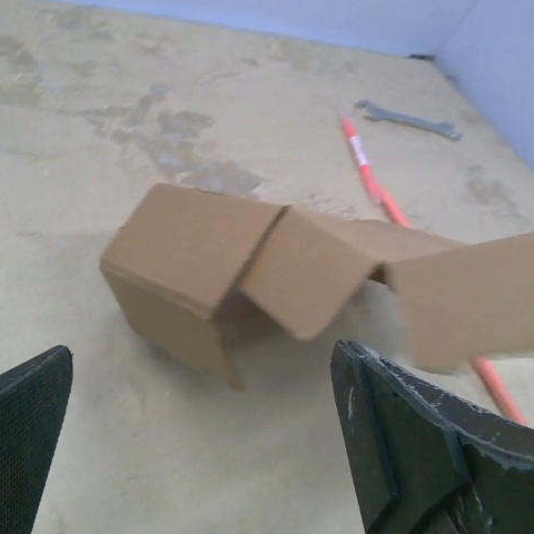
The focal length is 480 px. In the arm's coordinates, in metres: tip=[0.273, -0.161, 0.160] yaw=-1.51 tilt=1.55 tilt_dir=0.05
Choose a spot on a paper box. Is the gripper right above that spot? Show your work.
Paper box: at (228, 236)
Where the gripper would land: (125, 485)
Gap right in the picture ≈ 0.015 m
Gap up in the picture ≈ 0.075 m
Picture right, in the arm's axes = (cos(yaw), sin(yaw)) = (cos(-1.51), sin(-1.51)) = (0.061, -0.998)
Picture up, in the arm's axes = (-sin(yaw), cos(yaw)) = (0.998, 0.061)
Move = gap right × picture right + gap up × picture up = 0.015 × (0.061, -0.998) + 0.075 × (0.998, 0.061) = (0.076, -0.010) m
Target = tip + move = (0.273, -0.161) + (0.076, -0.010) = (0.349, -0.171) m
Length of the move = √(0.076² + (-0.010)²) = 0.077 m
Lined up (within 0.02 m)? 0.077 ≥ 0.02, so no
